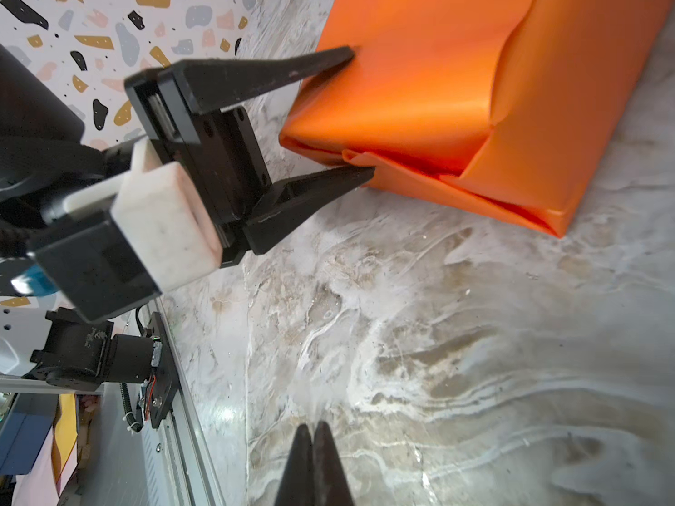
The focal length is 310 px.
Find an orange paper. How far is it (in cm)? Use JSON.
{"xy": [478, 98], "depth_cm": 8.2}
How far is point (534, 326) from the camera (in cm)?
12.7
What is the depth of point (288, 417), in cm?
22.5
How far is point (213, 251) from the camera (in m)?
0.099
